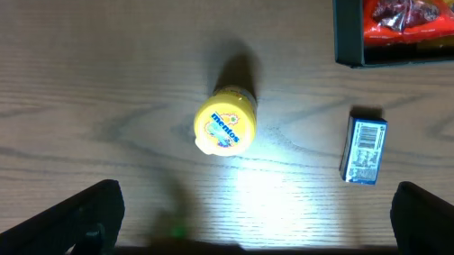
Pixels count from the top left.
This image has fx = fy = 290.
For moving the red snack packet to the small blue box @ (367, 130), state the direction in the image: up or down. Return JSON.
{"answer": "down"}
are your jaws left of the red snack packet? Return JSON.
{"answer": true}
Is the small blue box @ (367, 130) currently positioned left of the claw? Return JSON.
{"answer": false}
